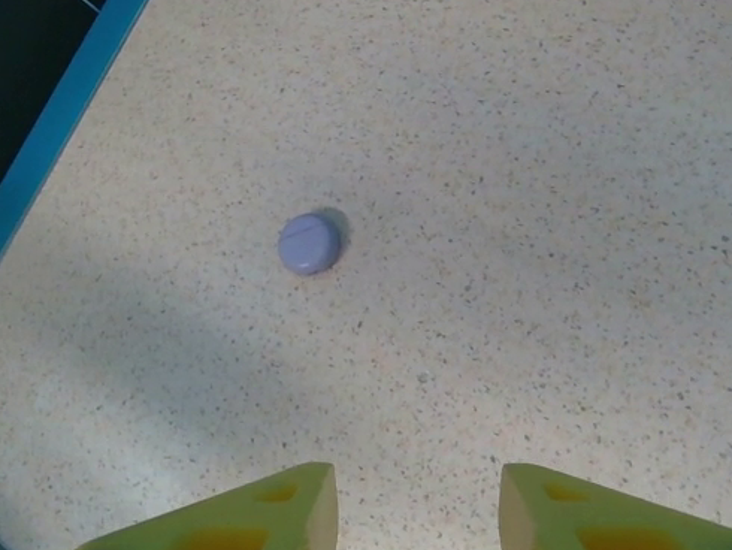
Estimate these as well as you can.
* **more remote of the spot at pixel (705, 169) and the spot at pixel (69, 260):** The spot at pixel (69, 260)
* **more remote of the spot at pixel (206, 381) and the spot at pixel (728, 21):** The spot at pixel (206, 381)
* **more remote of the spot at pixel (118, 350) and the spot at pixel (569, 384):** The spot at pixel (118, 350)
